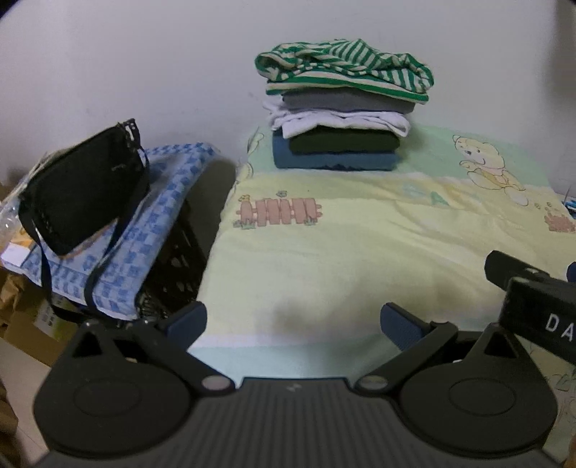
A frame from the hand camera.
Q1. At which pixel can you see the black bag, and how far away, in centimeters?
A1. <83, 187>, 35.9 cm

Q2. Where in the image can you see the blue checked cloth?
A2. <162, 202>

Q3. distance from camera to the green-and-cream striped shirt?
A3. Roughly 33.2 cm

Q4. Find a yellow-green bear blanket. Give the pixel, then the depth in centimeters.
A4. <360, 234>, 37.2 cm

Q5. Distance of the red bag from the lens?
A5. I don't see a red bag.

